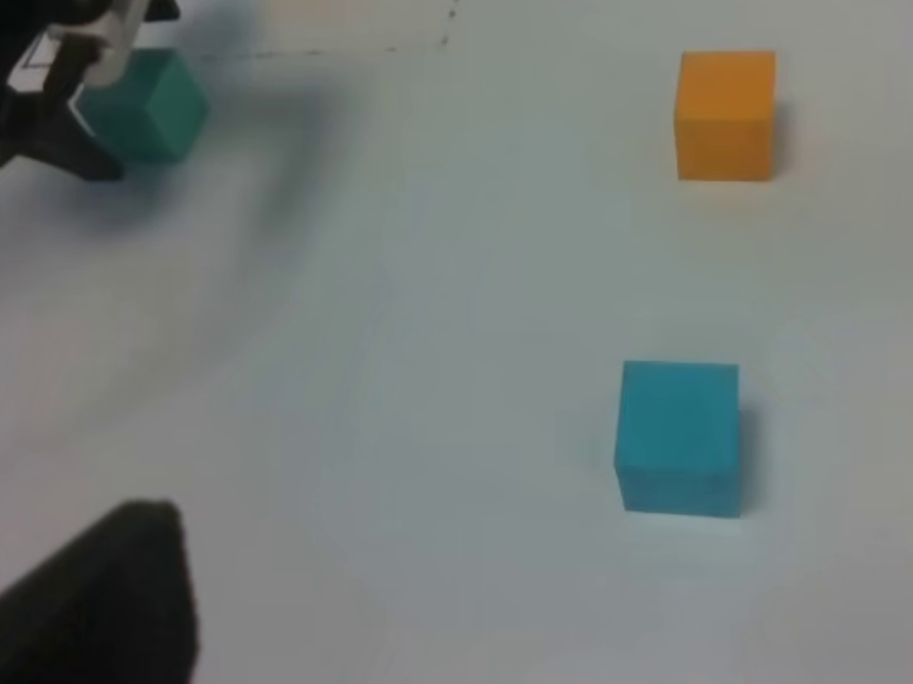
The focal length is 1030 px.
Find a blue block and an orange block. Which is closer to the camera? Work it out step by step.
Blue block: pixel (676, 440), depth ≈ 35.2 cm
Orange block: pixel (725, 115), depth ≈ 43.3 cm
Comparison: 35.2 < 43.3
Closer: blue block
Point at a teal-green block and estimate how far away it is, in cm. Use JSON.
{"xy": [147, 108], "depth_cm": 51.0}
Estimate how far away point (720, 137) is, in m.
0.442
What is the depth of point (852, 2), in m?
0.522
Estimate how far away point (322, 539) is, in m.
0.397
